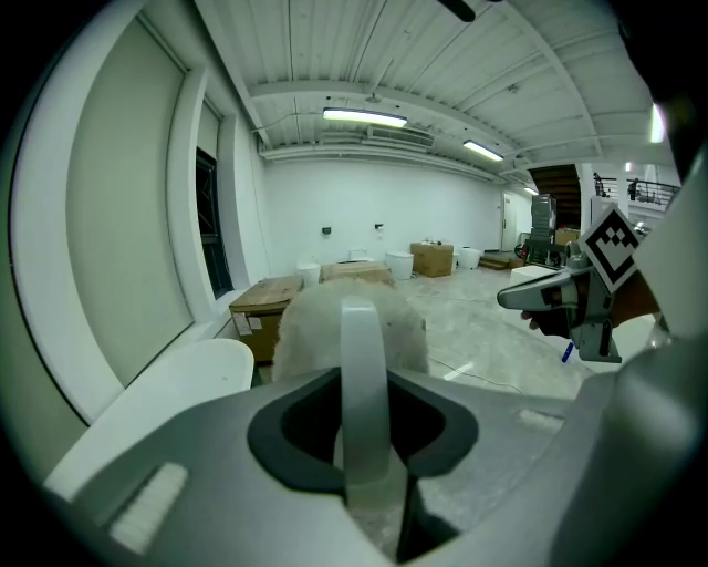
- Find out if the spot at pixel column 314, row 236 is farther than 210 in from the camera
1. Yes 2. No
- 2
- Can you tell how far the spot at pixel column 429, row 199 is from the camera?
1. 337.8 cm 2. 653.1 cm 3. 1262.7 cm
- 1
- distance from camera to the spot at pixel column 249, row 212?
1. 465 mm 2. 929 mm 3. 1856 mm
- 3
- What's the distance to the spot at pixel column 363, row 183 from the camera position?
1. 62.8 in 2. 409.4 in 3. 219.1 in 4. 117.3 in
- 4
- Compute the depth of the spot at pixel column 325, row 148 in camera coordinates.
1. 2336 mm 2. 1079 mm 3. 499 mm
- 1
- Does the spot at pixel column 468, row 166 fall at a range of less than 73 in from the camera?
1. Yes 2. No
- 2
